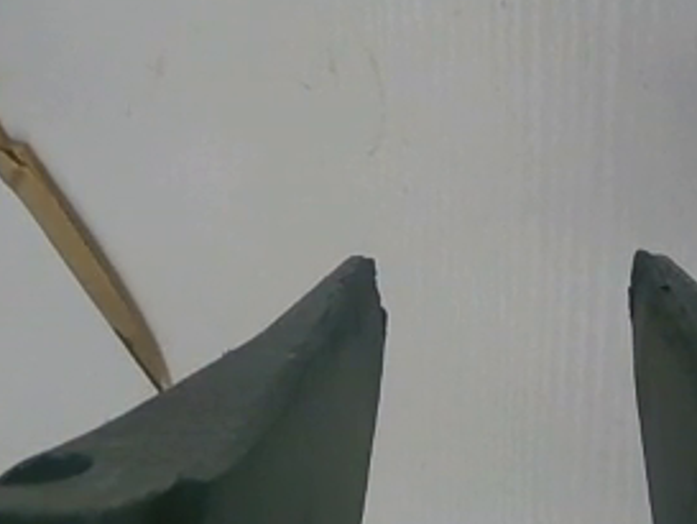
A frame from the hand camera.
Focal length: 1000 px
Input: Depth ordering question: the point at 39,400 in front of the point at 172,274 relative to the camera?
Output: No
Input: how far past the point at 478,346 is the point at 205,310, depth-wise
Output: Something like 0.070 m.
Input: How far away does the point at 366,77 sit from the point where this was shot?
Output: About 0.317 m from the camera.
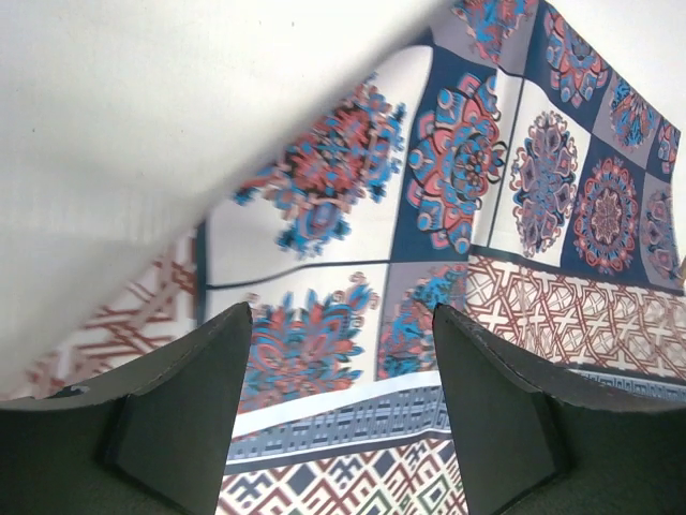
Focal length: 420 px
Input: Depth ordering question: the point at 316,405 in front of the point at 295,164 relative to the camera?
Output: No
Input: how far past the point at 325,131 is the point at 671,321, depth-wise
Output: Something like 0.327 m.
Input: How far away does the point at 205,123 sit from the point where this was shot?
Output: About 0.174 m from the camera.
